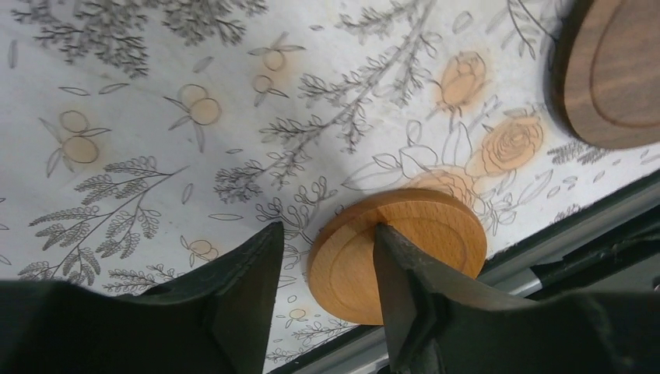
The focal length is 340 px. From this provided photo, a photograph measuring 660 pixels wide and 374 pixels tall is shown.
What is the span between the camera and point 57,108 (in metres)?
0.11

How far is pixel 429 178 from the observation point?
0.15 meters

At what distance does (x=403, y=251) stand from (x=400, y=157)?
0.149ft

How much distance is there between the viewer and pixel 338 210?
0.490 feet

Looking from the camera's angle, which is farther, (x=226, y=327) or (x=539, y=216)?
(x=539, y=216)

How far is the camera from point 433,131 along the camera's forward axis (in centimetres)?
13.2

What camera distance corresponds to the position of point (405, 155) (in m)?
0.14

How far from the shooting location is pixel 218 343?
0.07 m

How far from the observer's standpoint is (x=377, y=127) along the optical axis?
128 millimetres

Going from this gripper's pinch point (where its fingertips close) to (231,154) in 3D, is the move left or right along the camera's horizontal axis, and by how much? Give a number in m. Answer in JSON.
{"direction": "left", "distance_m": 0.036}

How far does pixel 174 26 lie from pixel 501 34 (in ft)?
0.35

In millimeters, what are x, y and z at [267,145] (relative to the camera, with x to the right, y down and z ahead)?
(-24, -17, 127)

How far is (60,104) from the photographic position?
0.11 m

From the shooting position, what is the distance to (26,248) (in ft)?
0.46

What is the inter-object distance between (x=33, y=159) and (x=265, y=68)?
0.296 feet

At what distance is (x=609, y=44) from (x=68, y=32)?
0.570 ft

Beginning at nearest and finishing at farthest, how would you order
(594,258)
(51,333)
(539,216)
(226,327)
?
(51,333)
(226,327)
(539,216)
(594,258)

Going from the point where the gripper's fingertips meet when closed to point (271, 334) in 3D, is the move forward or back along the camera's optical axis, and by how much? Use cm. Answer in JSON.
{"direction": "forward", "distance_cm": 4.8}

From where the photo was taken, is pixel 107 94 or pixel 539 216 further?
pixel 539 216

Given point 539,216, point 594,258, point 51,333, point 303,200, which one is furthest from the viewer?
point 594,258

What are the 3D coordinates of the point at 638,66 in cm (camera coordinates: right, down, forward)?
(11.1, -4.5, 12.0)

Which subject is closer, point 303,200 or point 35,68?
point 35,68

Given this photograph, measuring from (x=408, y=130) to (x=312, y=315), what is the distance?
0.395 feet

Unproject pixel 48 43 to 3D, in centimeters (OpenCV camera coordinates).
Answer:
(-8.5, -4.4, 9.9)

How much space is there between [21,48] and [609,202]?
0.25 meters

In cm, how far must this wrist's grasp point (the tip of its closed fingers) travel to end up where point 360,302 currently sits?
4.9

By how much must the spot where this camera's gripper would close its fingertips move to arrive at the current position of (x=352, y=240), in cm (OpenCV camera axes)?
(1.2, 0.4, 0.3)
